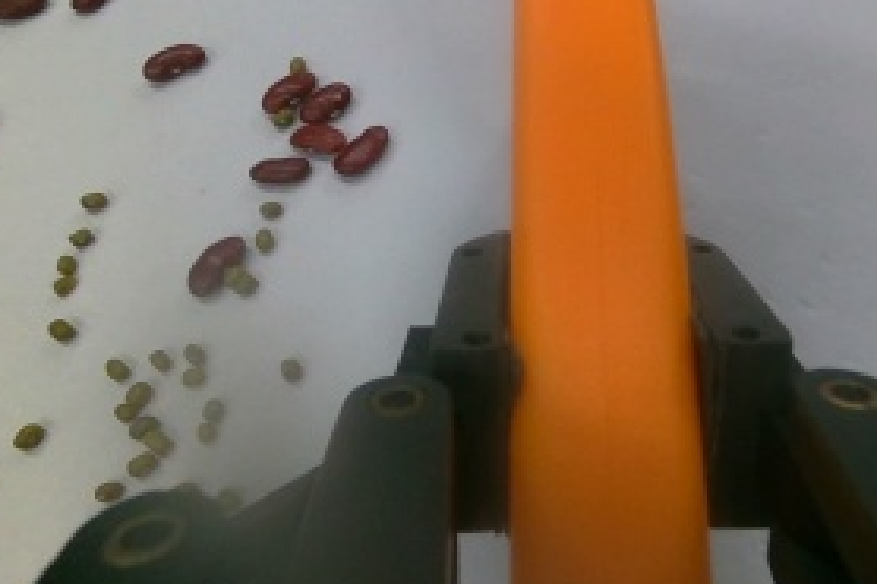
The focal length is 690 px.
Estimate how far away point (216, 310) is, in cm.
16.1
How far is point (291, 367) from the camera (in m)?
0.153
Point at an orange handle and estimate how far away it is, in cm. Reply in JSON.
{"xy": [610, 569], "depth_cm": 6.8}
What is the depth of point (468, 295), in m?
0.088
